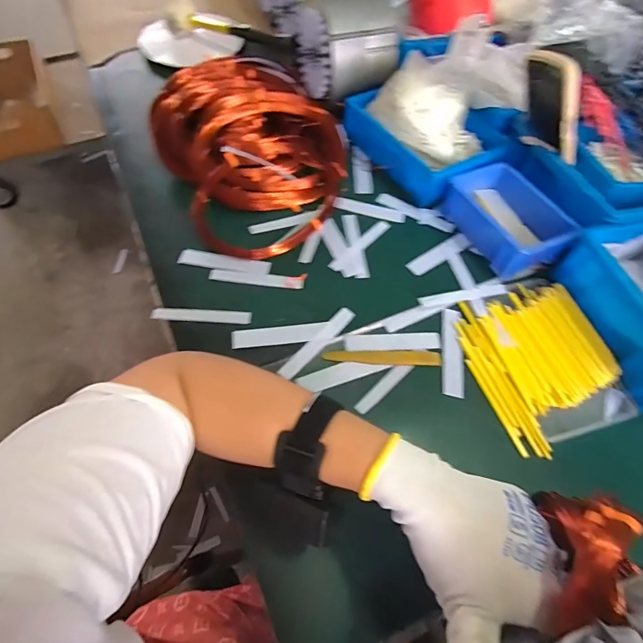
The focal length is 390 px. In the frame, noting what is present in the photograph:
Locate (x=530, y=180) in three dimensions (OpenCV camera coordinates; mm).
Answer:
(274, -186, 530)

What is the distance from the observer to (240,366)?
0.305 meters

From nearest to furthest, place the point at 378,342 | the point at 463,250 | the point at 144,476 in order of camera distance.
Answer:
1. the point at 144,476
2. the point at 378,342
3. the point at 463,250

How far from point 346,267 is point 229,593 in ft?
1.379

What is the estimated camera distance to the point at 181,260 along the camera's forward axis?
0.474 m

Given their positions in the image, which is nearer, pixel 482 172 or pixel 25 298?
pixel 482 172

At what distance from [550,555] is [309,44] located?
70.4 cm

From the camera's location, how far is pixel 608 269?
43.5cm

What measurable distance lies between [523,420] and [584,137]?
1.302 ft

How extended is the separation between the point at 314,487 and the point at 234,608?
26.5 centimetres

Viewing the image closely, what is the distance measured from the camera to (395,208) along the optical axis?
551 millimetres

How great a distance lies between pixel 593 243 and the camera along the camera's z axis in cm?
44.8

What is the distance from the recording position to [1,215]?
1.500 meters

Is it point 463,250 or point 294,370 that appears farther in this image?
point 463,250

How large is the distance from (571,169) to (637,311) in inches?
7.64

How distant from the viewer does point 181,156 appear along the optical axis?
0.556 meters

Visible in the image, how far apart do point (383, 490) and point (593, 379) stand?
0.303m

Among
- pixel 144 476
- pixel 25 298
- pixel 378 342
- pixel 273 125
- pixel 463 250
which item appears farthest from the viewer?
pixel 25 298

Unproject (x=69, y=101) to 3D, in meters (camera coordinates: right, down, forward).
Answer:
(-0.996, -0.865, 1.471)

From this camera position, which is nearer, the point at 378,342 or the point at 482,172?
the point at 378,342

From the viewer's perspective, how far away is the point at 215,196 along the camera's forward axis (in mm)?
541

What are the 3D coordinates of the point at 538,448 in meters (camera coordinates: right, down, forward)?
(0.216, 0.128, 0.401)

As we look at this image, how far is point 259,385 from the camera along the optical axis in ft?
1.013
